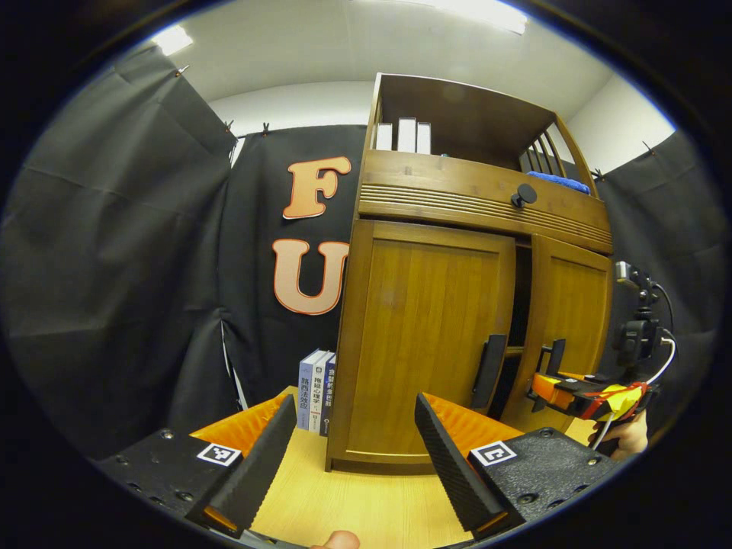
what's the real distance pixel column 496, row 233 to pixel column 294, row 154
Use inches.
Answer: Straight line: 39.3in.
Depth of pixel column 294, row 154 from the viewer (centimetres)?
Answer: 98.3cm, roughly.
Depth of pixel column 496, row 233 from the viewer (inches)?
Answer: It's roughly 14.7in from the lens.
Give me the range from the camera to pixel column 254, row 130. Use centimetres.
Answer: It's about 106.4cm away.
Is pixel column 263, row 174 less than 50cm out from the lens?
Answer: No.
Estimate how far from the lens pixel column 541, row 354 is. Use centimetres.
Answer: Close to 30.2cm.
